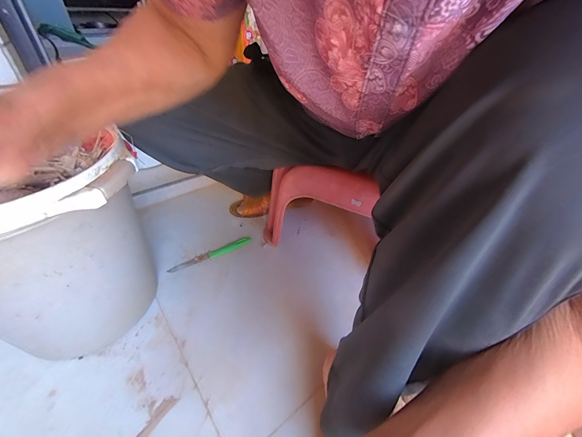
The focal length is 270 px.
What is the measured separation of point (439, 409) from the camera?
6.66 inches

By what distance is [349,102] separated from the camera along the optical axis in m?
0.195

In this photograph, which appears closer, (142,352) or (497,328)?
(497,328)

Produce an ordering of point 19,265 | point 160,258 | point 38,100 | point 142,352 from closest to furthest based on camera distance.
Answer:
point 38,100 → point 19,265 → point 142,352 → point 160,258

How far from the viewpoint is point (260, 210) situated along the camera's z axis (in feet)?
2.206

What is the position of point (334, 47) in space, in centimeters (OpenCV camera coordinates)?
(2.7, -10.5, 16.2)

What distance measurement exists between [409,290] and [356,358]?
10.8 centimetres

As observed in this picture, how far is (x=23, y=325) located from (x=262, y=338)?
0.316 m

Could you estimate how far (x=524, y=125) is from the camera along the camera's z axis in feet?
0.343

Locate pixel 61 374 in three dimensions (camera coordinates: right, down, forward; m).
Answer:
(-0.337, 0.229, 0.389)

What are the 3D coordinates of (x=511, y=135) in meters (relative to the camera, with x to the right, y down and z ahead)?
(0.090, -0.034, 0.109)

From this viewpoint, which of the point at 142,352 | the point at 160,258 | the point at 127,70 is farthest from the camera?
the point at 160,258

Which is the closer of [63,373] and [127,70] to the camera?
[127,70]

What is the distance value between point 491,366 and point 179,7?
35.3 centimetres

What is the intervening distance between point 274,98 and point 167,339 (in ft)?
1.368

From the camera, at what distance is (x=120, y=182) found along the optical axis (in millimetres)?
302

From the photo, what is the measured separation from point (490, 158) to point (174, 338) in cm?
48.2

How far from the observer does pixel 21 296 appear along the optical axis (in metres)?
0.290

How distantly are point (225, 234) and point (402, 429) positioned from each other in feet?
1.701

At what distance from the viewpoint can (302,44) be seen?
0.591ft

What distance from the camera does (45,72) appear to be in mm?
190

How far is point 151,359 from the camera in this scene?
0.412 meters
